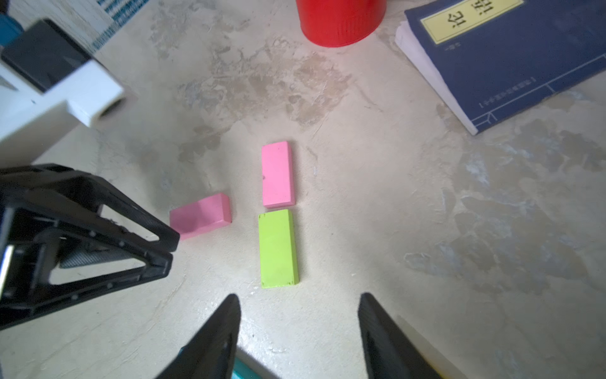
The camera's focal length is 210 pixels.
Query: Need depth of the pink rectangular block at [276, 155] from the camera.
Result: About 8.4 in from the camera.
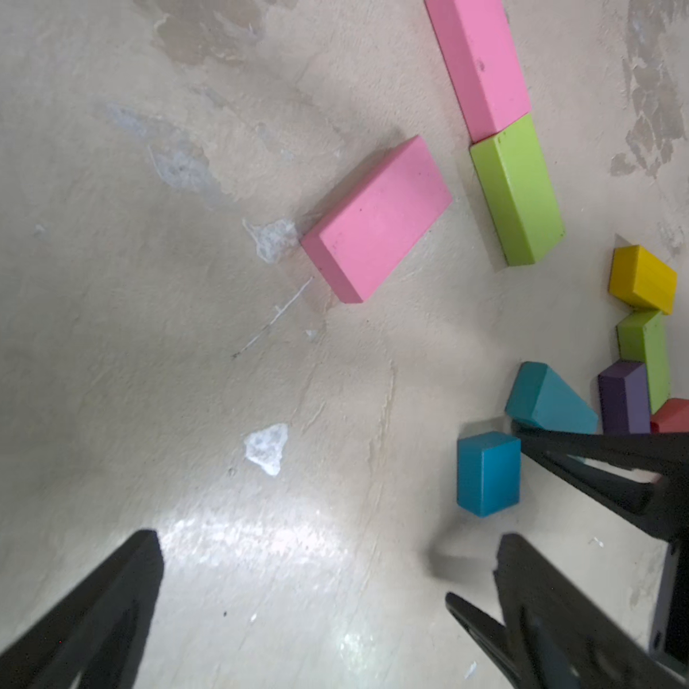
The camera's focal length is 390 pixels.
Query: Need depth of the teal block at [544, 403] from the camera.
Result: About 7.5 in from the camera.
